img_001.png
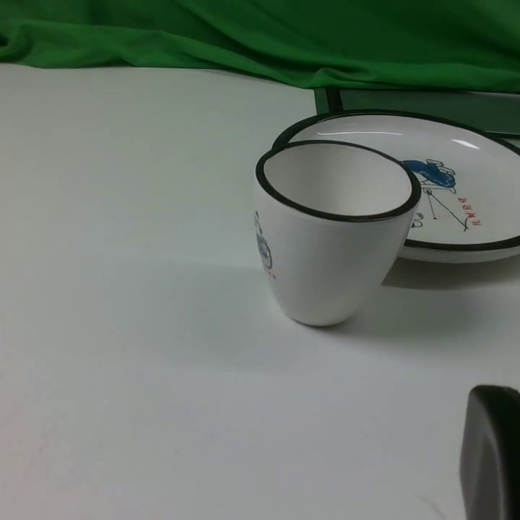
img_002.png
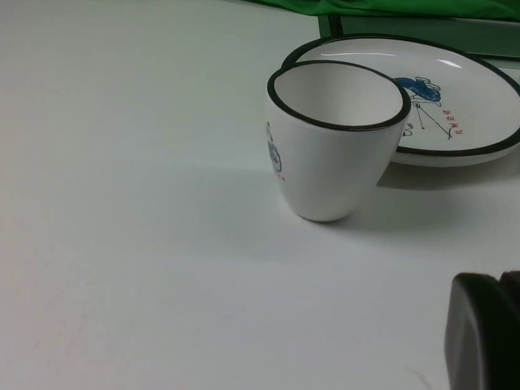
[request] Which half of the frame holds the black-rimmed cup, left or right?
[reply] Right
